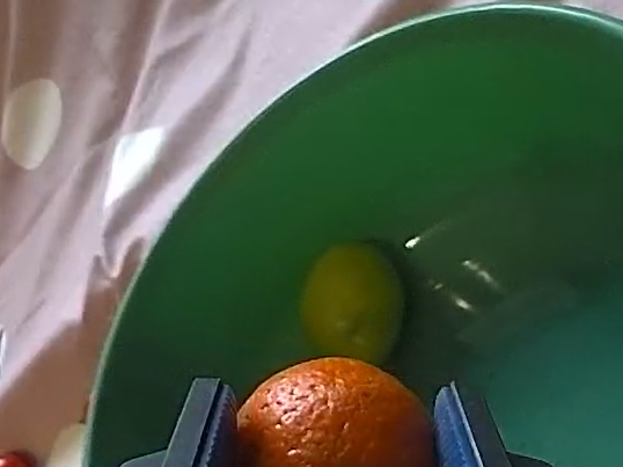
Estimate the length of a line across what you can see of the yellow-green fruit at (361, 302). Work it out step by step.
Real size: about 3.5 cm
Edges: (303, 291), (403, 310)
Size in pixels = sqrt((403 - 303)^2 + (310 - 291)^2) = 102 px
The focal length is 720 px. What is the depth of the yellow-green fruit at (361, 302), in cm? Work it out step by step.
Depth = focal length * real size / size in pixels = 720 * 3.5 / 102 = 24.7 cm
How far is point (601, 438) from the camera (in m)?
0.186
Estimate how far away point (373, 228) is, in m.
0.247
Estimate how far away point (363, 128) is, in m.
0.226
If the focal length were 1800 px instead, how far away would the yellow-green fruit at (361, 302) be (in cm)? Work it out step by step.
Depth = focal length * real size / size in pixels = 1800 * 3.5 / 102 = 61.8 cm
